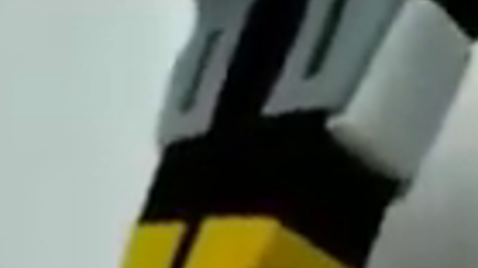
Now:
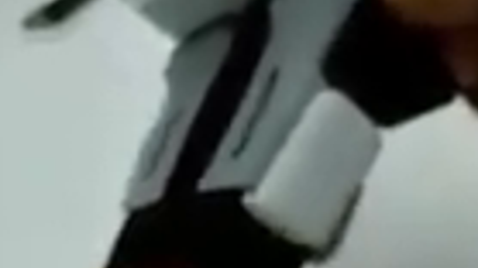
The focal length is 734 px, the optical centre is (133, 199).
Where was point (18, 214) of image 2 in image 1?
[2, 114]
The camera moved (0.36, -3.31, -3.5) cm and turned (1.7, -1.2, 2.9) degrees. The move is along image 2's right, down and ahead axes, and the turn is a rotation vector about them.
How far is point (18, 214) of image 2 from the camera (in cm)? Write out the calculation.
In image 1: (2, 114)
Lens distortion: small
With the camera's turn undone = (2, 114) rotated by (-1.7, 1.2, -2.9) degrees = (15, 143)
Parallax in y = 143 − 214 = -71 px
Pixels from centre = 143 − 199 = -56 px
Depth = (focal length × move down − pixels from centre × move ahead) ÷ parallax = (734 × (-3.31) − (-56) × (-3.5)) ÷ (-71) = (-2429.54 − 196) ÷ (-71) = -2625.54 ÷ (-71) = 37.0 cm
